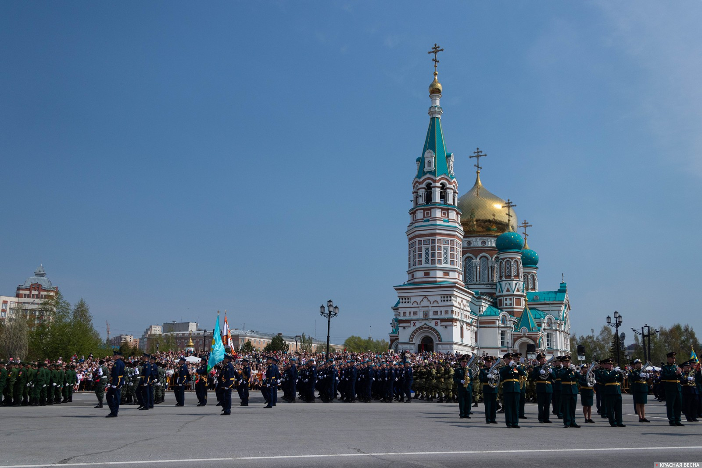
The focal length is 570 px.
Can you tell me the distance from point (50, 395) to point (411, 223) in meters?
42.5

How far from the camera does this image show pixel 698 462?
871 cm

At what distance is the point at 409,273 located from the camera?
57.5m

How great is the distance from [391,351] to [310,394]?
2524 cm

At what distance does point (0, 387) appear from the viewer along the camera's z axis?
18.9 metres

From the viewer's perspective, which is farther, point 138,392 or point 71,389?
point 71,389

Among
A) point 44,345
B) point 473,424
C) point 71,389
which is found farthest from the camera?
point 44,345

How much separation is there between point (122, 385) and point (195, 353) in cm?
2669

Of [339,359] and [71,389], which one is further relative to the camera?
[339,359]

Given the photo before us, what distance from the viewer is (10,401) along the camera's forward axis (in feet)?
65.4

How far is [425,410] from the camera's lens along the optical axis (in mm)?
18984

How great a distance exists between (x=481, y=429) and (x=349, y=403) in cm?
1127

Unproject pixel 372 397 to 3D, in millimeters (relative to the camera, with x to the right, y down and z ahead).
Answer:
(987, 7421, 26094)

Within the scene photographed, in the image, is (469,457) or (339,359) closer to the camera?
(469,457)

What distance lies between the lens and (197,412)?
17.0 metres

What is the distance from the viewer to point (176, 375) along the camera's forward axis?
93.7 feet

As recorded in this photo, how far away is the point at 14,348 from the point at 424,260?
124 feet

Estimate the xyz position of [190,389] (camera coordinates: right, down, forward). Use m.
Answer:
(-9.25, 8.94, 33.03)

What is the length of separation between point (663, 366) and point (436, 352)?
36.7 m

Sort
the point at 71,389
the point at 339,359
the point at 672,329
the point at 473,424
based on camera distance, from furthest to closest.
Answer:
1. the point at 672,329
2. the point at 339,359
3. the point at 71,389
4. the point at 473,424

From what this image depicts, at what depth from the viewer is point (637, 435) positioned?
12.2 m

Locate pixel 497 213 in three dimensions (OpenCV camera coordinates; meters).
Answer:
(18.81, -2.64, 73.56)

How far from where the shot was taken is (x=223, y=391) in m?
16.0
